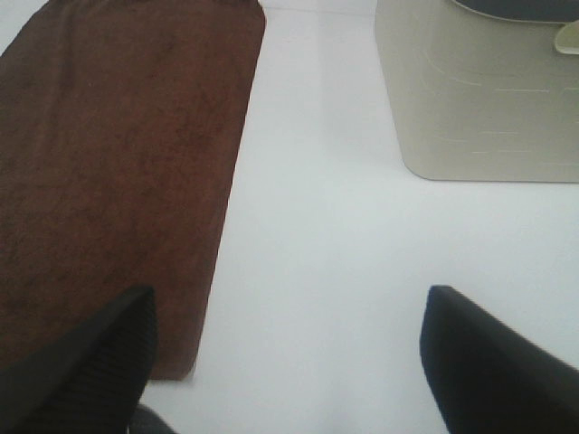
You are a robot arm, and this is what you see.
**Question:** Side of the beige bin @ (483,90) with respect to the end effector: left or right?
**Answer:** Right!

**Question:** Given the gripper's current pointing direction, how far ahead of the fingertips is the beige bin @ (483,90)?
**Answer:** About 0.29 meters, forward only.

